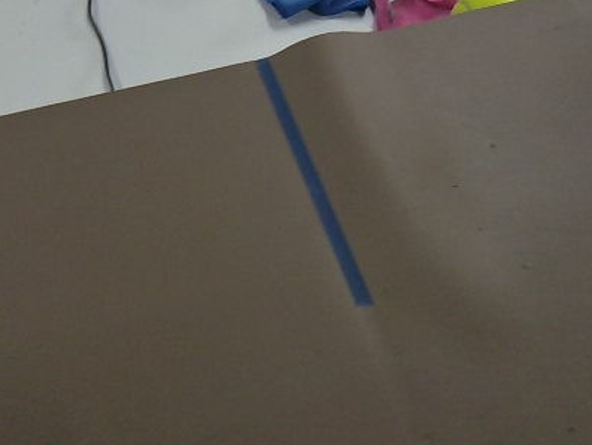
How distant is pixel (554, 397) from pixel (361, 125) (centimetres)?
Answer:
20.1 cm.
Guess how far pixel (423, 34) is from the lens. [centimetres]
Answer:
49.2 cm.
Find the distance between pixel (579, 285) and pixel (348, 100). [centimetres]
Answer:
18.6 cm.
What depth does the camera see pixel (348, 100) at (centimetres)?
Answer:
46.0 cm.
